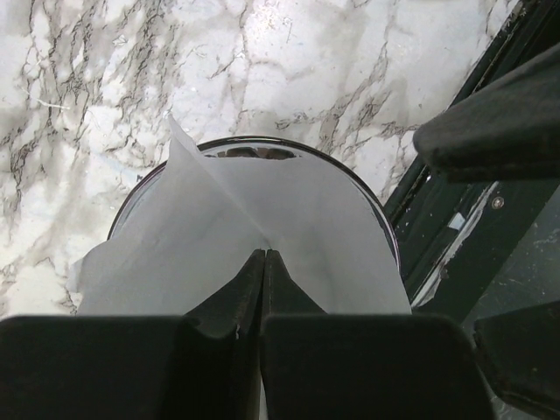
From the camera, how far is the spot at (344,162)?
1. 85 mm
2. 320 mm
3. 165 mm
2

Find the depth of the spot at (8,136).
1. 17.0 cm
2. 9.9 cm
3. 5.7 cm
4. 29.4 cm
4

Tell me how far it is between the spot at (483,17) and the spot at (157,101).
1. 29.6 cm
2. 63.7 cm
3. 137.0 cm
1

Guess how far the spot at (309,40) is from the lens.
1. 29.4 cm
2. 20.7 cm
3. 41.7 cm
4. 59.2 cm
1

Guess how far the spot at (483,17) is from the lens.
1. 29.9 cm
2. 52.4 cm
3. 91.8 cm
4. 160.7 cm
1

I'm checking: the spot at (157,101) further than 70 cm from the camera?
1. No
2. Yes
1

